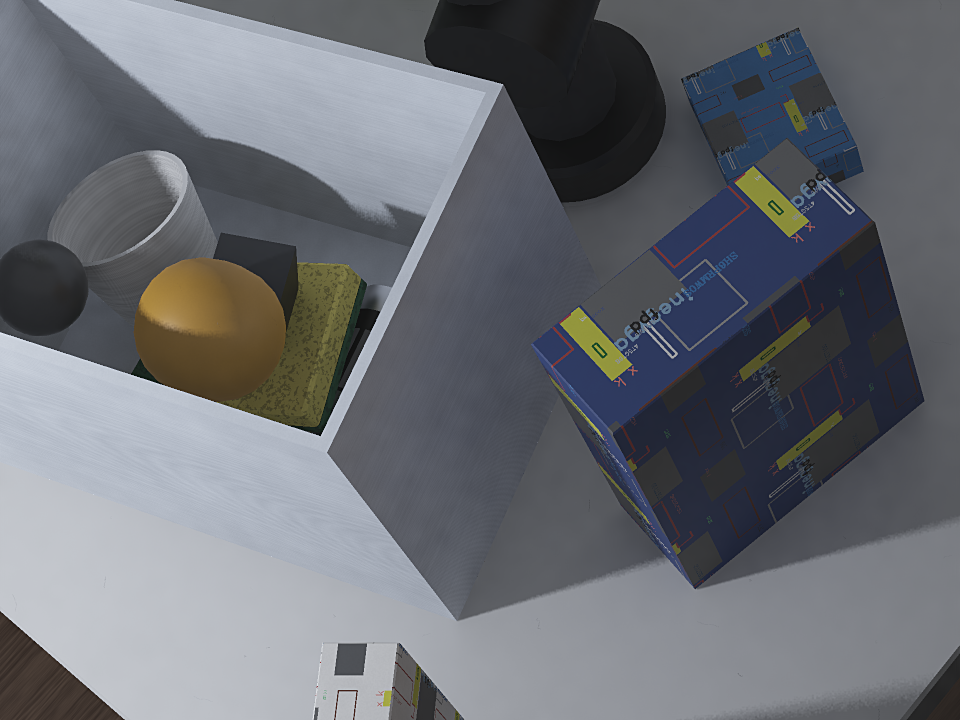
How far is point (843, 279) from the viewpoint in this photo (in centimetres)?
123.1

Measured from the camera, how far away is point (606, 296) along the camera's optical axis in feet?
4.038

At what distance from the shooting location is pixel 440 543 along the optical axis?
4.425ft

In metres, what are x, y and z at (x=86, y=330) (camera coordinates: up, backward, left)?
(0.017, -1.533, 0.226)

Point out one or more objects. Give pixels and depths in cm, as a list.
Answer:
- cup (127, 218): 147.8 cm
- ball (41, 287): 137.1 cm

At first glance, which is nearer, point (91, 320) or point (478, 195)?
point (478, 195)

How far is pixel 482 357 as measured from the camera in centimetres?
133.3

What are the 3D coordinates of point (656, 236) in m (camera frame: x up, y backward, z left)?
(0.068, -1.465, -0.097)

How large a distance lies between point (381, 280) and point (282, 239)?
0.069m

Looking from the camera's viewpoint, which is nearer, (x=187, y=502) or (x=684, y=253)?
(x=684, y=253)

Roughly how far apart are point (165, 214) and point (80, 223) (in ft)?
0.157

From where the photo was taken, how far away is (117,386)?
4.116 ft

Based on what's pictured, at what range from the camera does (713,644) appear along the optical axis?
1.353m

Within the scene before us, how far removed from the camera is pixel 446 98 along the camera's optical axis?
1293 millimetres

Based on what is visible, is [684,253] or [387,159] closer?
[684,253]

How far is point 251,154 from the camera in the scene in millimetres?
1473

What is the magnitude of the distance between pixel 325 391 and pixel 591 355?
229mm

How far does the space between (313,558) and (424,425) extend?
146mm
